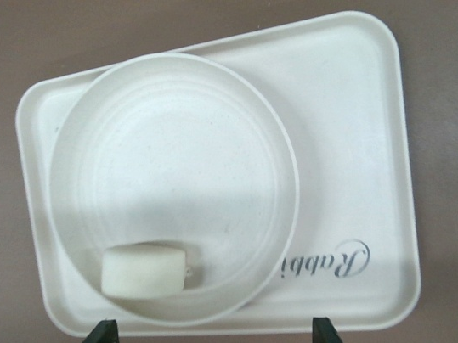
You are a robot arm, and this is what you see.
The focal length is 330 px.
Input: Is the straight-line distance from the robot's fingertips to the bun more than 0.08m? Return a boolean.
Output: true
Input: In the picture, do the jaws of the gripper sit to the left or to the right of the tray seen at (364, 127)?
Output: left
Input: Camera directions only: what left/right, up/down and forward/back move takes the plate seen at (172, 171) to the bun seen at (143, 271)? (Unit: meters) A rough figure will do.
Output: 0.02m left, 0.08m down and 0.01m back
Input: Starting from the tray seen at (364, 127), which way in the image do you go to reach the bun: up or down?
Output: down
